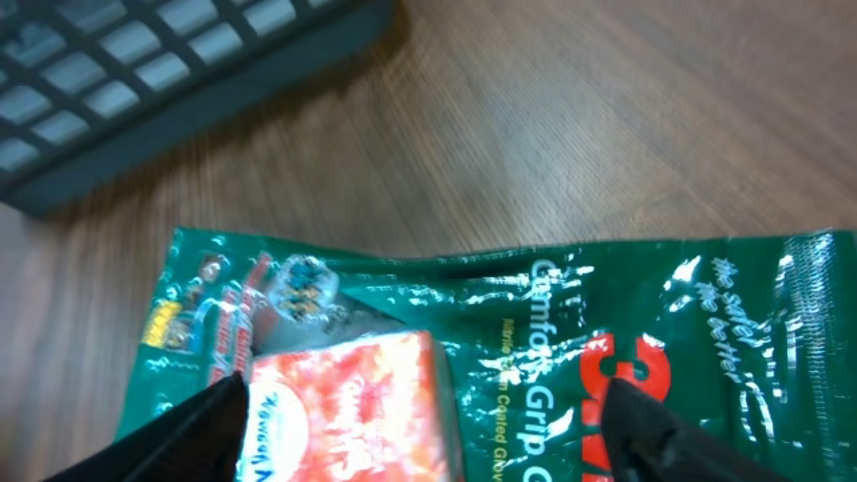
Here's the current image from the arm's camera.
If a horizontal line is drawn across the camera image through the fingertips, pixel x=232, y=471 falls below it.
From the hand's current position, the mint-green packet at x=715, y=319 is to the right.
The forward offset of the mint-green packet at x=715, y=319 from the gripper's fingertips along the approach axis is 6.0 centimeters.
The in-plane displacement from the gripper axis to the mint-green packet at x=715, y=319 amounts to 10.6 centimeters to the right and 2.1 centimeters down.
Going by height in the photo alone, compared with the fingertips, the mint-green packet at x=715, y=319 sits higher.
